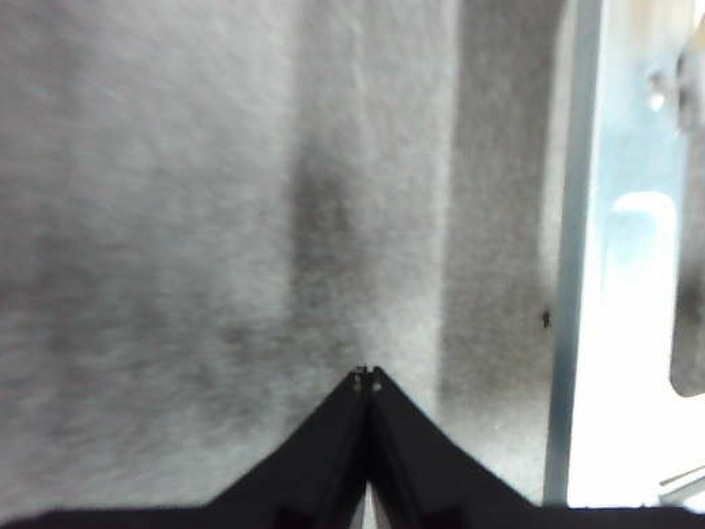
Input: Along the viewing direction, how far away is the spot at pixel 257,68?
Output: About 11.8 centimetres.
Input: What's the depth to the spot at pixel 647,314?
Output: About 12.1 centimetres.
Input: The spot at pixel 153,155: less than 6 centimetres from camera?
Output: No.
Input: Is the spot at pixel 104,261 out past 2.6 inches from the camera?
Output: Yes.
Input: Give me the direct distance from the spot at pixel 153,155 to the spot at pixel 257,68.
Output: About 2.6 centimetres.
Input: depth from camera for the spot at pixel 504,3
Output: About 14.5 centimetres.
